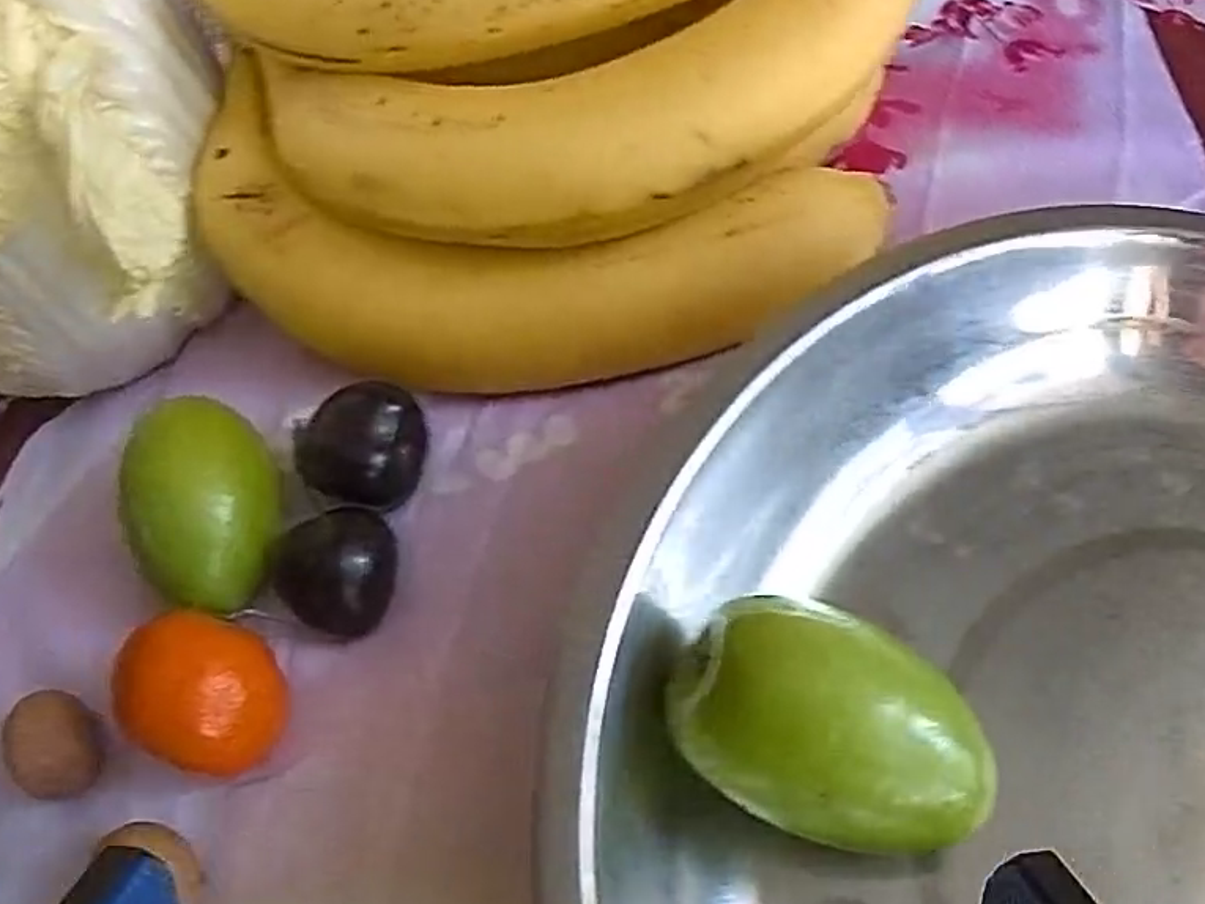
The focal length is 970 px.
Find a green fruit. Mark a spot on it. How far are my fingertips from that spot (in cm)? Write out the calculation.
Where the fingertips would meet: pixel (578, 837), depth: about 12.9 cm
Green fruit: pixel (802, 714), depth: about 14.5 cm
Ahead = object depth - fingertip depth = 14.5 - 12.9 = 1.6 cm
Right of the fingertips: about 3.5 cm
Down from the fingertips: about -1.4 cm
Total distance = sqrt(ahead^2 + right^2 + down^2) = sqrt(1.6^2 + 3.5^2 + (-1.4)^2) = 4.1 cm
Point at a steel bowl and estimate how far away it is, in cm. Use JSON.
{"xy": [1186, 493], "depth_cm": 17.8}
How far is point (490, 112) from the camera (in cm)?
18.9
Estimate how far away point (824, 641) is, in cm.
14.9
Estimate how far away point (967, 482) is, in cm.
18.9
